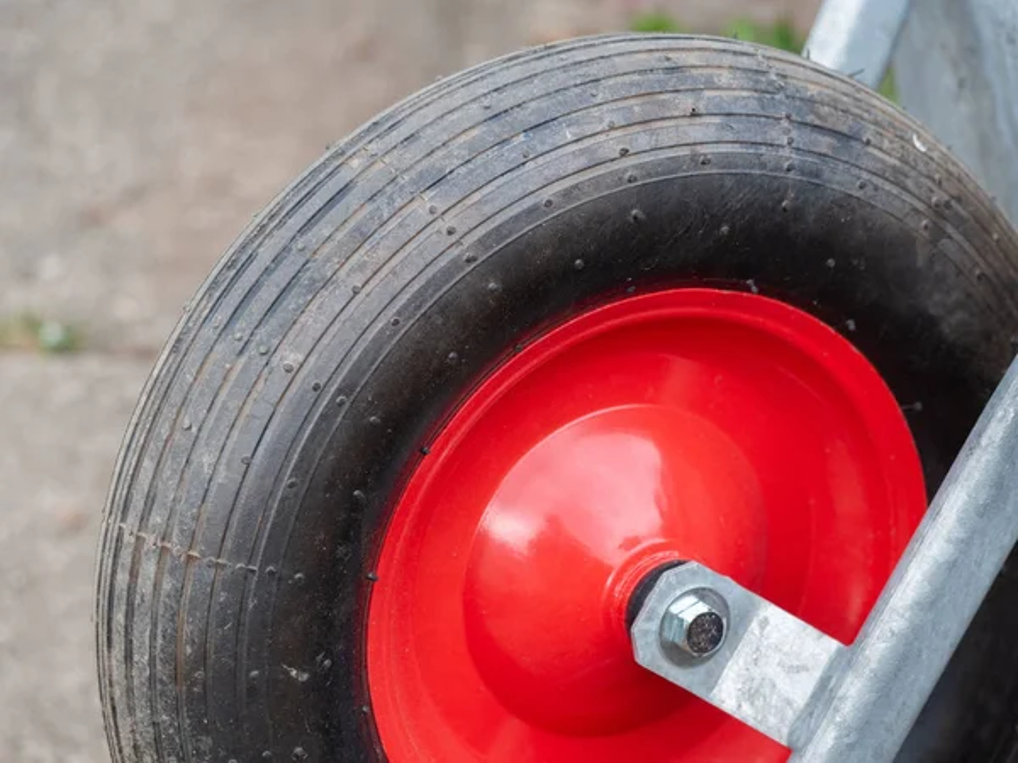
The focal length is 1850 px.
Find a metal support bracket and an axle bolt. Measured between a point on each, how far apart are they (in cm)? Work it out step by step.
Metal support bracket: pixel (745, 655), depth ~ 61.9 cm
Axle bolt: pixel (694, 626), depth ~ 60.4 cm
Difference across the image ~ 2.2 cm
Depth difference = 61.9 - 60.4 = 1.5 cm
Straight-line distance = sqrt(difference across the image**2 + depth difference**2) = sqrt(2.2**2 + 1.5**2) = 2.7 cm
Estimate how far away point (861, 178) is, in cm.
62.9
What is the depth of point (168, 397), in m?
0.602
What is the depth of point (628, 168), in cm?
60.1
